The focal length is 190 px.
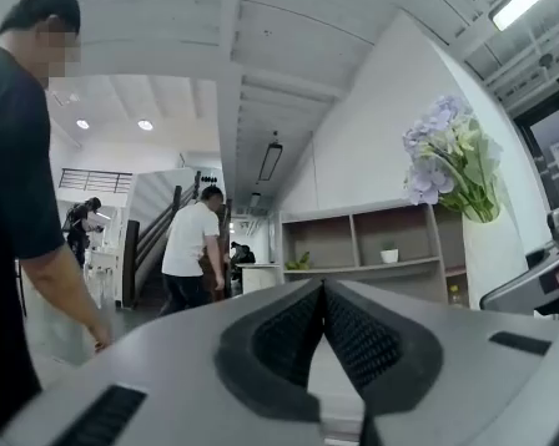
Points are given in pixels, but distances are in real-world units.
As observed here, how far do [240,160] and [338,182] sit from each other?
1906 mm

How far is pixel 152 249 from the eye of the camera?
2.833m

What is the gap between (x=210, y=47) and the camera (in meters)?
1.069

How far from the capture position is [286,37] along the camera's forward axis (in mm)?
1017

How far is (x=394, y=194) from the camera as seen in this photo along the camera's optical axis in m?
0.945

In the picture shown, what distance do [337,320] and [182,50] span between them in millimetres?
1891

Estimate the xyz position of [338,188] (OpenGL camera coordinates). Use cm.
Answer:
(52.0, 29.8, -158.3)

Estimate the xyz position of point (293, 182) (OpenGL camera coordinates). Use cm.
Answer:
(21.8, 63.7, -291.8)

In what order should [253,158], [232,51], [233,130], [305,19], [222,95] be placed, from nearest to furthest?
[305,19]
[232,51]
[222,95]
[233,130]
[253,158]

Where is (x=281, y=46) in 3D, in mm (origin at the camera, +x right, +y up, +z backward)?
(-47, 1360, -1092)

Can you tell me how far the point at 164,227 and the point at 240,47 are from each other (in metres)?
3.116

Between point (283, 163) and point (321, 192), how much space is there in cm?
129.4

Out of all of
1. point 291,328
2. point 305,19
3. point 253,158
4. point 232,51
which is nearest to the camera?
point 291,328

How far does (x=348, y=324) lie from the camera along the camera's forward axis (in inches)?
3.39

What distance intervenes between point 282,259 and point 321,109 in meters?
1.833

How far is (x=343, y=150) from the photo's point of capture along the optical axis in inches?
58.90

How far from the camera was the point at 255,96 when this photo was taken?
1712mm

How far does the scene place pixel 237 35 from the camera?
1017mm

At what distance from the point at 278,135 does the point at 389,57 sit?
1.661 meters

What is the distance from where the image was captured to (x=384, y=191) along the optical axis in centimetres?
102.6

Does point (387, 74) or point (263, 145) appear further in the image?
point (263, 145)

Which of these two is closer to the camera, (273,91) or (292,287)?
(292,287)

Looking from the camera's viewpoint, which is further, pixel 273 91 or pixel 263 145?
pixel 263 145
